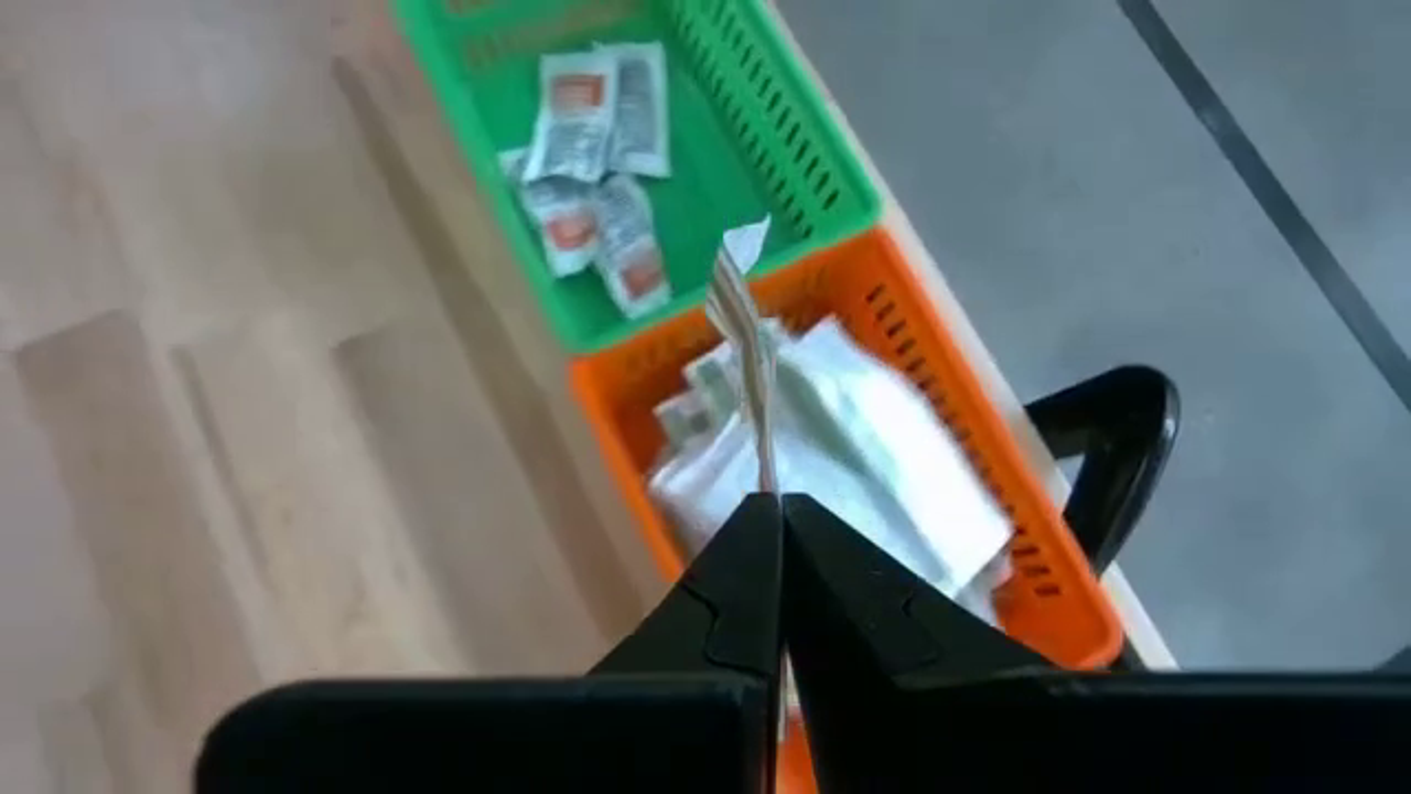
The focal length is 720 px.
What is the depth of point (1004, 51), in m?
1.39
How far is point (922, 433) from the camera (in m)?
0.22
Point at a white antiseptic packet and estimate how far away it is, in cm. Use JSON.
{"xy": [569, 144], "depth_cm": 27.4}
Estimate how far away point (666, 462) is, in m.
0.23
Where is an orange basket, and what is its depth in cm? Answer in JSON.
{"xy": [849, 283], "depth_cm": 24.8}
